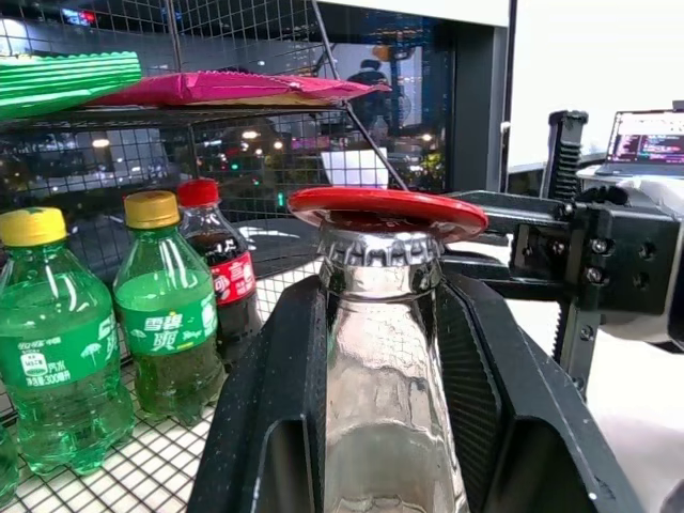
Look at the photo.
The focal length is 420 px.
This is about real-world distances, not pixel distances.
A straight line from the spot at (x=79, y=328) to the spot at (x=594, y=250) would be 250 mm long.
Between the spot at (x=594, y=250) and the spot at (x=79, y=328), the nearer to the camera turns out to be the spot at (x=594, y=250).
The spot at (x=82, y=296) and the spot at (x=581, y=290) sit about 250 mm from each other.
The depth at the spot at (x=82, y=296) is 240 mm.
